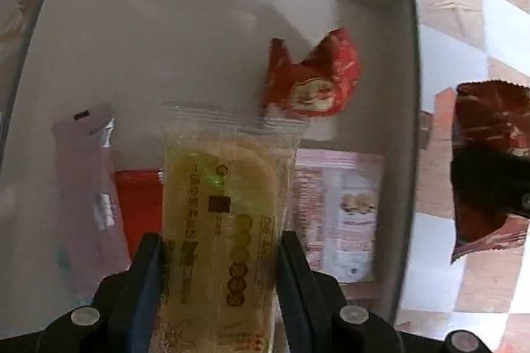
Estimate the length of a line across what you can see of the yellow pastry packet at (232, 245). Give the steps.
True size ≈ 3.5 cm
Edges: (163, 237), (276, 251)
Apparent size = sqrt((276 - 163)^2 + (251 - 237)^2) = 114 px
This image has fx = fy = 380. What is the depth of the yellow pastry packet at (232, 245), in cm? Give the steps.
Distance = focal length * true size / apparent size = 380 * 3.5 / 114 = 11.7 cm
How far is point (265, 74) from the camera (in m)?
0.225
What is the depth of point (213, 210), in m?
0.116
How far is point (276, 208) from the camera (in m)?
0.118
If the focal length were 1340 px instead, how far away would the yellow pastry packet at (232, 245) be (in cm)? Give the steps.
Distance = focal length * true size / apparent size = 1340 * 3.5 / 114 = 41.1 cm
